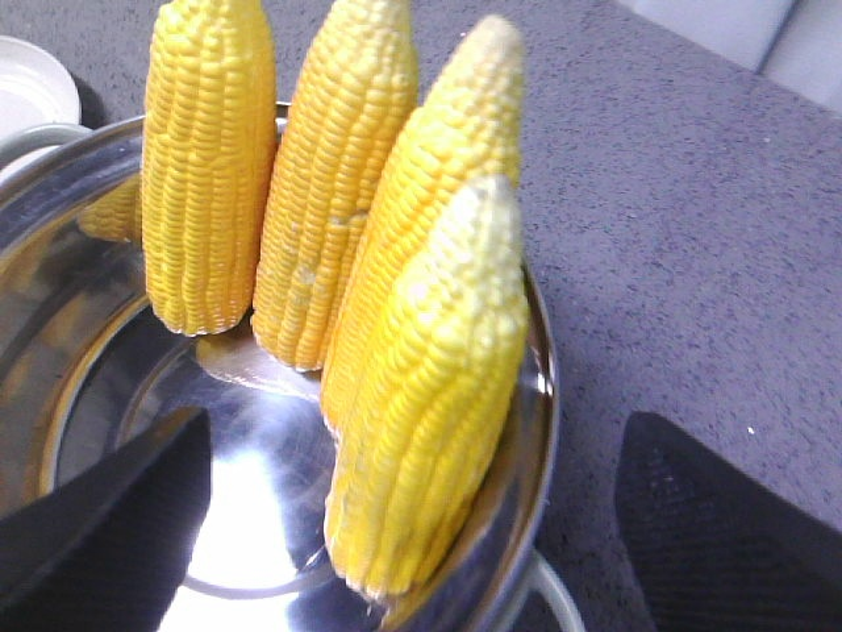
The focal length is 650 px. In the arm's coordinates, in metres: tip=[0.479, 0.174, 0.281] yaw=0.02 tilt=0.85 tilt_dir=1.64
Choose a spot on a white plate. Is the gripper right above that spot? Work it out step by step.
White plate: at (40, 92)
Going straight down, the gripper lands at: (430, 529)
Gap right in the image ≈ -0.266 m
Gap up in the image ≈ 0.294 m
Image right, in the arm's axes = (cos(yaw), sin(yaw)) = (cos(0.02), sin(0.02)) = (1.000, 0.020)
Image up, in the arm's axes = (-sin(yaw), cos(yaw)) = (-0.020, 1.000)
Move = gap right × image right + gap up × image up = -0.266 × (1.000, 0.020) + 0.294 × (-0.020, 1.000) = (-0.272, 0.289) m
Target = tip + move = (0.479, 0.174) + (-0.272, 0.289) = (0.207, 0.463) m
Distance to move = √((-0.272)² + 0.289²) = 0.397 m
Lined up (within 0.02 m)? 0.397 ≥ 0.02, so no
